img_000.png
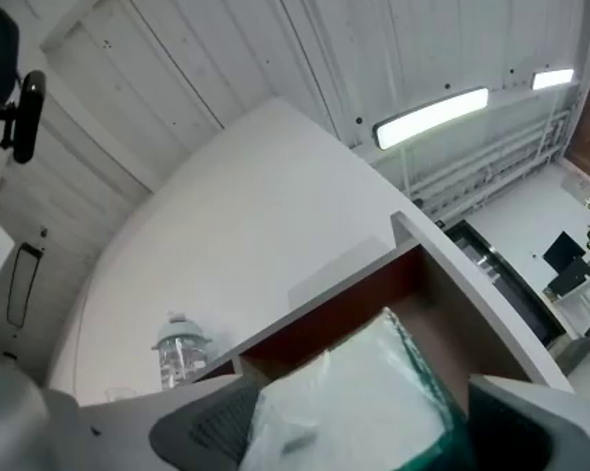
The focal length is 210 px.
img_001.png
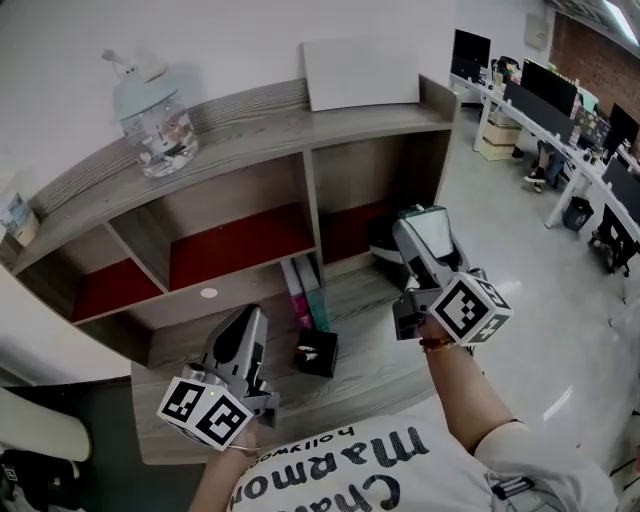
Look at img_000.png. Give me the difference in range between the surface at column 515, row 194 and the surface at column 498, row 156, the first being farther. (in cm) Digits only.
38
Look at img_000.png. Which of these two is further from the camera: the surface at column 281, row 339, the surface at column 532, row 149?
surface at column 532, row 149
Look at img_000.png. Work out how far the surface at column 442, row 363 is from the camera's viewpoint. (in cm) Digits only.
20
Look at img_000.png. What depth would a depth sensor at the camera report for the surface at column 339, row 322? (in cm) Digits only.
25
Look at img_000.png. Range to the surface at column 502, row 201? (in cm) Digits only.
252
